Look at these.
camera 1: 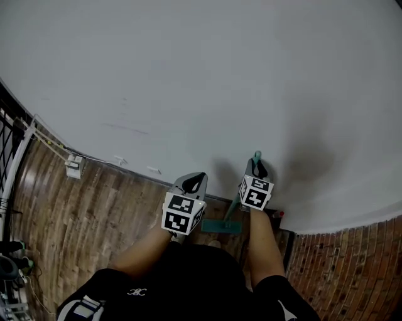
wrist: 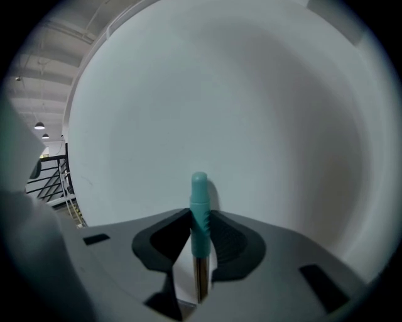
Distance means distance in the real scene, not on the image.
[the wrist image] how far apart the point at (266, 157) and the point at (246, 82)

Approximately 8.7 centimeters.

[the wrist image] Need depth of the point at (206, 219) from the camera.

Approximately 9.8 centimeters.

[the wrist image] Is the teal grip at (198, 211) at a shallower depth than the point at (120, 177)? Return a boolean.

True

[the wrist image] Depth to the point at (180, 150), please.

Approximately 11.3 centimeters.

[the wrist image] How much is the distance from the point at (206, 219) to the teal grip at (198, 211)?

Approximately 1.4 centimeters.

